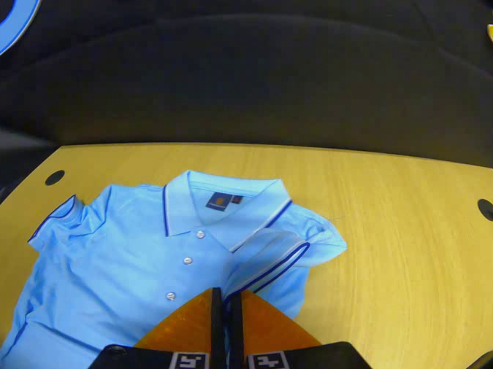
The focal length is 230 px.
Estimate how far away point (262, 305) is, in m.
0.112
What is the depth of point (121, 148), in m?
0.454
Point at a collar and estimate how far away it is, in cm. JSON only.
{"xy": [253, 216], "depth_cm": 28.0}
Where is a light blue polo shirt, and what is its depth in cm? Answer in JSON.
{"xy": [188, 236], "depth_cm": 27.0}
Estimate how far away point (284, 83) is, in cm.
27.5
